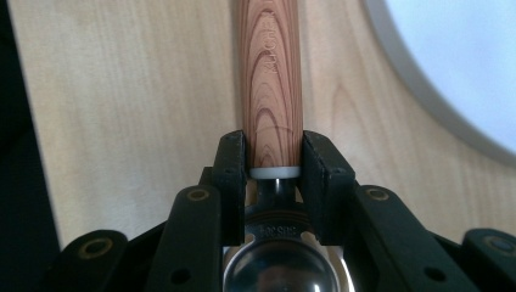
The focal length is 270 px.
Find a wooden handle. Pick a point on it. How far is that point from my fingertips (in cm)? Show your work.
Where the fingertips would meet: pixel (278, 161), depth ≈ 11.2 cm
Wooden handle: pixel (269, 31), depth ≈ 8.4 cm
Forward = object depth − fingertip depth = 8.4 − 11.2 = -2.8 cm
Right of the fingertips ≈ -0.5 cm
Down from the fingertips ≈ -4.3 cm
Straight-line distance = √(forward² + right² + down²) = √((-2.8)² + (-0.5)² + (-4.3)²) = 5.2 cm
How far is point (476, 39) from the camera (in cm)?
10.2
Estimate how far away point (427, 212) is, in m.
0.112
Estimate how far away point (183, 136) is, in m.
0.110
